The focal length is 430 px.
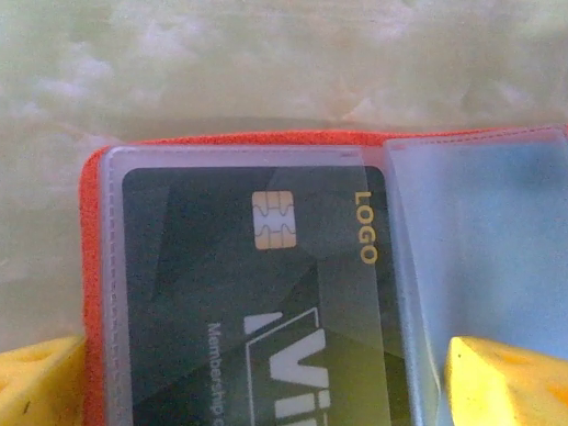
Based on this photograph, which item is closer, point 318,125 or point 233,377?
point 233,377

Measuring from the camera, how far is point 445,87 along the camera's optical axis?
0.367 ft

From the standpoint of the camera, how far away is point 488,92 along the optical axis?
11.3cm

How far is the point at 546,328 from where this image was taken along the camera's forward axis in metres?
0.094

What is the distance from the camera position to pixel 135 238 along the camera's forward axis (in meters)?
0.080

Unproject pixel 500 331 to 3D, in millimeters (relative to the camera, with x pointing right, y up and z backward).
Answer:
(46, -25, -93)

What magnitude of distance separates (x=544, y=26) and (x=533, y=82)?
17 mm

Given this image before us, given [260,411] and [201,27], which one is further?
[201,27]

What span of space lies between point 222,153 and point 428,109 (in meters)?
0.057

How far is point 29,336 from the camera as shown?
9.4 centimetres

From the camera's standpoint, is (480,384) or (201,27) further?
(201,27)

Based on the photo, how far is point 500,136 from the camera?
106 mm

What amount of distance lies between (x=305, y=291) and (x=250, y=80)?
54 millimetres

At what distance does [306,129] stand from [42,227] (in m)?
0.066

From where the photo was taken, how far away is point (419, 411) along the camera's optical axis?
3.50 inches

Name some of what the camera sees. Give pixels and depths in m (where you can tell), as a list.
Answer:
- orange-red card holder [236, 139]
- dark credit card [247, 307]: 0.082 m

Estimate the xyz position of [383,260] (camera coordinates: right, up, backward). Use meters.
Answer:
(0.020, -0.010, -0.090)

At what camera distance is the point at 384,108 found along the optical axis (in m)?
0.109
